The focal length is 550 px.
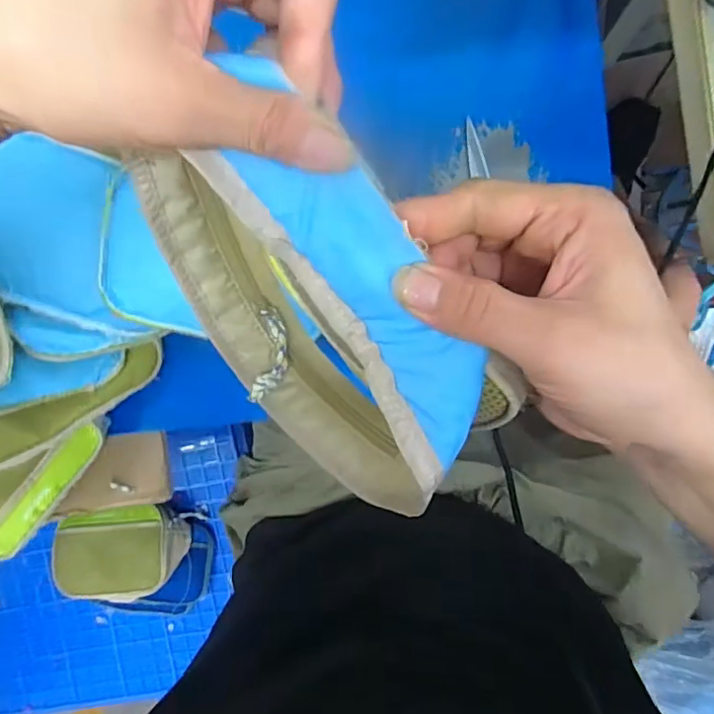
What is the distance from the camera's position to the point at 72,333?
0.47 meters

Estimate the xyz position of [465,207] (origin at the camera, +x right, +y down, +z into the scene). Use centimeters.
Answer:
(4.1, -5.7, 21.1)

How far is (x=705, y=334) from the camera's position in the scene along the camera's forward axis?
2.782ft

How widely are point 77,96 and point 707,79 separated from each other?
42.5cm

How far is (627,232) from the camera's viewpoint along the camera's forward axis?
0.654 ft

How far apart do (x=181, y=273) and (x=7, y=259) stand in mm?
250

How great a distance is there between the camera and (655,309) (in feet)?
0.63

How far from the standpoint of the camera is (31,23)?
154 millimetres

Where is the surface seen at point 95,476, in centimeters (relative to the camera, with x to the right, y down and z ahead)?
(-26.8, 12.3, 56.4)

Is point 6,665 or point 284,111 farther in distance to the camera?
point 6,665

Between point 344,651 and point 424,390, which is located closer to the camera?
point 424,390

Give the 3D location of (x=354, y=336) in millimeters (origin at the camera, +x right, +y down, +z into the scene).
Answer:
(-1, -9, 234)

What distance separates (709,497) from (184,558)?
2.550 ft

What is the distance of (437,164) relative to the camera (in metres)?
0.51

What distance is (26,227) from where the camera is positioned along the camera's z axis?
1.585 ft

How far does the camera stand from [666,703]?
84.5 centimetres

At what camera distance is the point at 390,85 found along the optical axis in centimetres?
59.6

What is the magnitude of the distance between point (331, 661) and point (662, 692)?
850mm

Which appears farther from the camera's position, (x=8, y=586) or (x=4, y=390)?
(x=8, y=586)

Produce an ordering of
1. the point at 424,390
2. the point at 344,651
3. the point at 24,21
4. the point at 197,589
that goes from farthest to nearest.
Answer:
the point at 197,589, the point at 344,651, the point at 424,390, the point at 24,21

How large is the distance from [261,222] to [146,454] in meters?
0.42

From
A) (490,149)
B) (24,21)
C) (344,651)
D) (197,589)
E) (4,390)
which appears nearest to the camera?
(24,21)

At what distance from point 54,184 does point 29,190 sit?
22 millimetres
